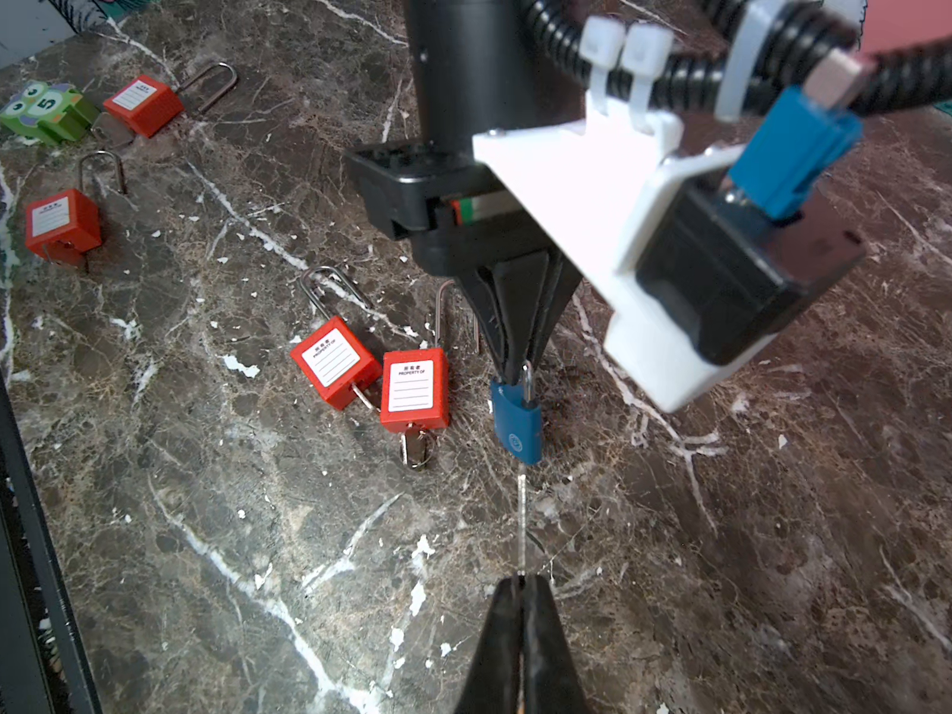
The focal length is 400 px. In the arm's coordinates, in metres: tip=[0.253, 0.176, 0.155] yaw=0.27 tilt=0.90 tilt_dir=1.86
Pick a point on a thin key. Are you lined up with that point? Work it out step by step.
Thin key: pixel (522, 526)
Spot straight below the gripper: (520, 578)
Gap right in the image ≈ 0.002 m
Gap up in the image ≈ 0.026 m
Image right, in the arm's axes = (cos(yaw), sin(yaw)) = (cos(0.27), sin(0.27)) = (0.964, 0.267)
Image up, in the arm's axes = (-sin(yaw), cos(yaw)) = (-0.267, 0.964)
Move = gap right · image right + gap up · image up = 0.002 · (0.964, 0.267) + 0.026 · (-0.267, 0.964) = (-0.005, 0.026) m
Target = tip + move = (0.253, 0.176) + (-0.005, 0.026) = (0.248, 0.202) m
Distance to move = √((-0.005)² + 0.026²) = 0.026 m
Lined up (within 0.02 m)? 0.026 ≥ 0.02, so no
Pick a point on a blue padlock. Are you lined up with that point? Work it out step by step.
Blue padlock: pixel (516, 424)
Spot straight below the gripper: (520, 578)
Gap right in the image ≈ 0.000 m
Gap up in the image ≈ 0.068 m
Image right, in the arm's axes = (cos(yaw), sin(yaw)) = (cos(0.27), sin(0.27)) = (0.964, 0.267)
Image up, in the arm's axes = (-sin(yaw), cos(yaw)) = (-0.267, 0.964)
Move = gap right · image right + gap up · image up = 0.000 · (0.964, 0.267) + 0.068 · (-0.267, 0.964) = (-0.018, 0.066) m
Target = tip + move = (0.253, 0.176) + (-0.018, 0.066) = (0.235, 0.242) m
Distance to move = √((-0.018)² + 0.066²) = 0.068 m
Lined up (within 0.02 m)? 0.068 ≥ 0.02, so no
